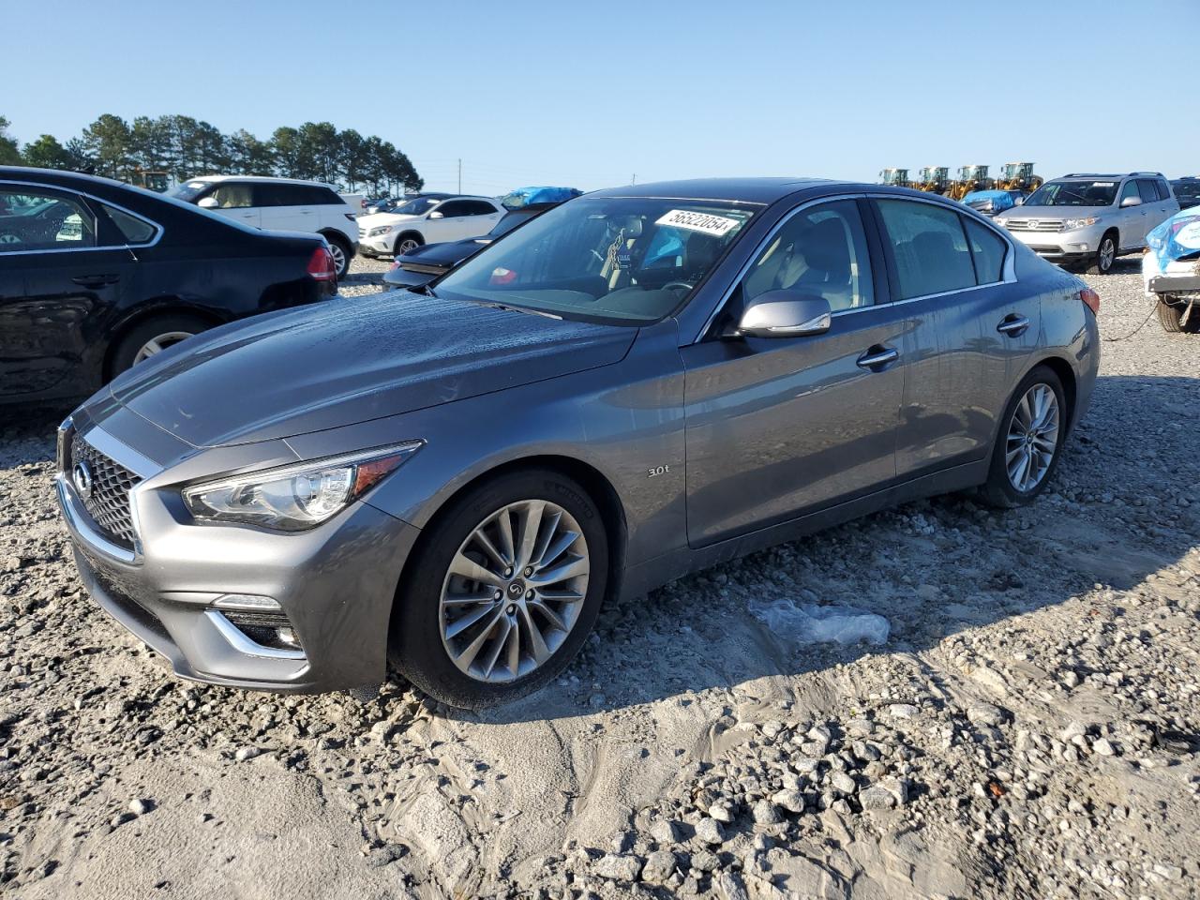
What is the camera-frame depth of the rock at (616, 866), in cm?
229.5
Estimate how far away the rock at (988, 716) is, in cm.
299.4
